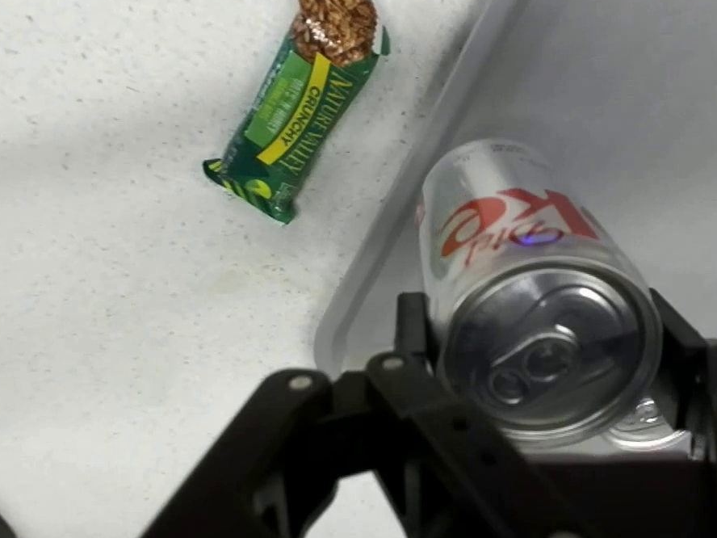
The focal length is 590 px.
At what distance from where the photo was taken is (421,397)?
0.105 m

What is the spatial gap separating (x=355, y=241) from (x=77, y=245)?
0.172 m

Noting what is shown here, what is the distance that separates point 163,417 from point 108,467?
8.1cm

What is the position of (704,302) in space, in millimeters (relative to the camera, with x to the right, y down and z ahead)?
(221, 22, 357)

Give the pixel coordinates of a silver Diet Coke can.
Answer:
(506, 210)

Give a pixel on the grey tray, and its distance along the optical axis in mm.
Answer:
(704, 121), 297 mm

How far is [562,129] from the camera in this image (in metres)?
0.309

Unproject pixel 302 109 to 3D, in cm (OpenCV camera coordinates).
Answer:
(-2.7, -8.0, 29.7)

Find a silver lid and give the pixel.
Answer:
(645, 428)

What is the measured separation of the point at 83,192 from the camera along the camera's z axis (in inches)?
14.33

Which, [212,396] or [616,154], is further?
[212,396]

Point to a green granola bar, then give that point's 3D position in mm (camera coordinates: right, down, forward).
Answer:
(296,126), at (-31, -72, 303)

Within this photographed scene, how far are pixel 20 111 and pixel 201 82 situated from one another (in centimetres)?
10.3

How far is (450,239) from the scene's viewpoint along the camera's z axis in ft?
0.535

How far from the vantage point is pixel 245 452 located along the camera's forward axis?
9.8 centimetres

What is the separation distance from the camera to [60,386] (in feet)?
1.491

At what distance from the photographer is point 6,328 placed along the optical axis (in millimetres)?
428

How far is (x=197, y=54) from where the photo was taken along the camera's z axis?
1.025 ft

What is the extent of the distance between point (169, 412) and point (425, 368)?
1.267 feet

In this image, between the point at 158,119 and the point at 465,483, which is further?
the point at 158,119

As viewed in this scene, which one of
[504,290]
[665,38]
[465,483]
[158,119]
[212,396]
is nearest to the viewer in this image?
[465,483]
